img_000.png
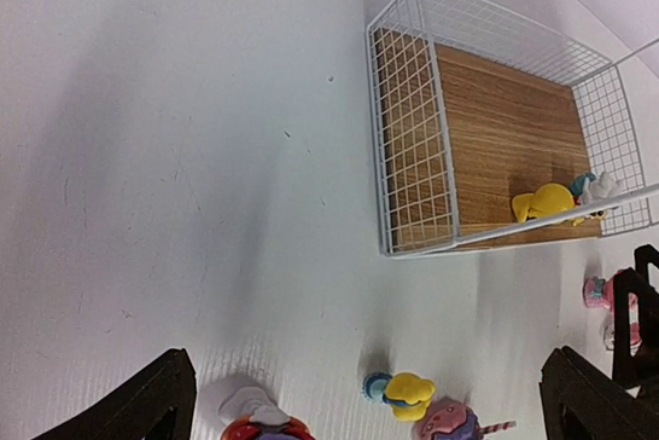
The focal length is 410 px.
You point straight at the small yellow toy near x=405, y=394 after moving 23mm to the right and 138mm down.
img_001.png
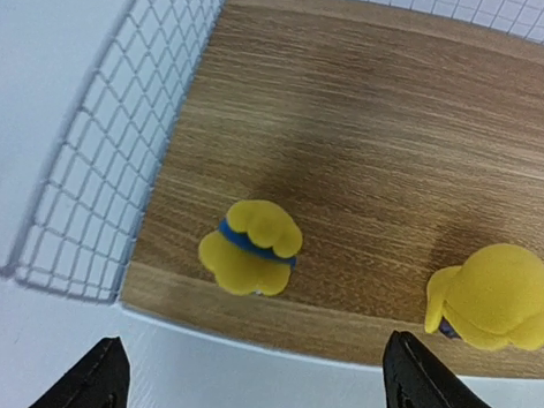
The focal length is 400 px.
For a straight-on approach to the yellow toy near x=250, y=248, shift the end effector 1mm to the left and 14mm up.
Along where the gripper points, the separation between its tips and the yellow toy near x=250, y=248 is 30mm.
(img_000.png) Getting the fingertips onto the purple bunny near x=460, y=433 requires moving 68mm to the right, 201mm down and 86mm forward.
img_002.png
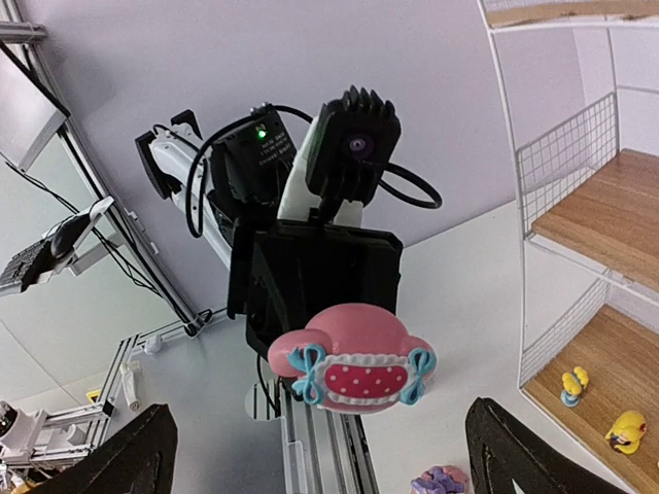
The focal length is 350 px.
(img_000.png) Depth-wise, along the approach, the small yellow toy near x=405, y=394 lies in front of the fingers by 84mm.
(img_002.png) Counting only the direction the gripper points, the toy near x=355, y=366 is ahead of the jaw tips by 14mm.
